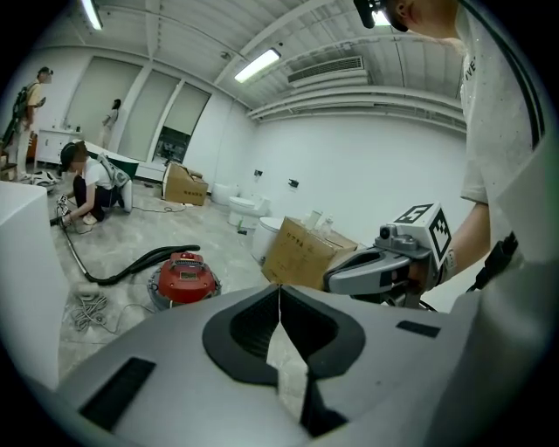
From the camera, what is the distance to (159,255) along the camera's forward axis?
23.37 inches

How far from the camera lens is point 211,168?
10.096ft

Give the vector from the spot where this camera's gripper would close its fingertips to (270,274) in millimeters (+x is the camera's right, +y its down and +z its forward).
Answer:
(-83, 463, 1117)

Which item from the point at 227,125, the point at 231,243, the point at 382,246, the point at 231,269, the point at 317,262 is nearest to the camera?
the point at 382,246

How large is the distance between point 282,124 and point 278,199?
5.965 ft

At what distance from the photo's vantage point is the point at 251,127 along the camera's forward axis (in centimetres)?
325.5

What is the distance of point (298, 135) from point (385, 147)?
1575 millimetres

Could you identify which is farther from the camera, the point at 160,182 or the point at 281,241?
the point at 160,182

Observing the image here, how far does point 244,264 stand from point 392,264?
1363 mm

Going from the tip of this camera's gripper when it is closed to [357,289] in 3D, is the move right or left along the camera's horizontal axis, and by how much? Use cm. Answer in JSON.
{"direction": "right", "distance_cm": 8.1}

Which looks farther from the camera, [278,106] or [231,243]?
[278,106]

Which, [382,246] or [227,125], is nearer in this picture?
[382,246]

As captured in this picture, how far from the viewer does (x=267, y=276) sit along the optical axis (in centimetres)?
124.9

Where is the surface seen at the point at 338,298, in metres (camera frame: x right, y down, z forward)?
(0.040, 0.051, 0.077)

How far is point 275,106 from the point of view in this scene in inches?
90.18

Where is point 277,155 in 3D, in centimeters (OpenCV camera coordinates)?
(-1.5, -138.6, 261.8)

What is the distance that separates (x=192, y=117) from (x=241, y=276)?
12.330ft

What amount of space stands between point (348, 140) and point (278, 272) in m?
2.019

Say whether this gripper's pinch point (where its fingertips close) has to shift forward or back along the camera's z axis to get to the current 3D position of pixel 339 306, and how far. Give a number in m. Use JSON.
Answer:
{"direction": "back", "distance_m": 0.043}

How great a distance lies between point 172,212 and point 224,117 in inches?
110.29

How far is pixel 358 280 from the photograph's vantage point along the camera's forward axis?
12.5 cm

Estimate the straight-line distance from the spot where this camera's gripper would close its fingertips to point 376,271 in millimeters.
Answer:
100

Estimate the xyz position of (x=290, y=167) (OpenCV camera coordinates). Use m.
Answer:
(0.229, -1.007, 2.341)

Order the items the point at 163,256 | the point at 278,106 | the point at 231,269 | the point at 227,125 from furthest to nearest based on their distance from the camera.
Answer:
the point at 227,125, the point at 278,106, the point at 231,269, the point at 163,256

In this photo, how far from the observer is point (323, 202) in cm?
185.1

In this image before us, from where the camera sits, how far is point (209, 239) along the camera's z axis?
1474 millimetres

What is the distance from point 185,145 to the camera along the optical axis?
262.2 cm
